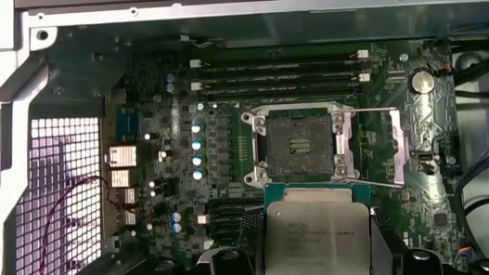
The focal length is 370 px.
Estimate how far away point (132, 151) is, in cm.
30.6
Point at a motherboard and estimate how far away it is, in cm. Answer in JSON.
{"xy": [217, 124], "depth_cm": 33.3}
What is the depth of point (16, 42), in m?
0.193
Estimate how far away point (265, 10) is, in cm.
18.9
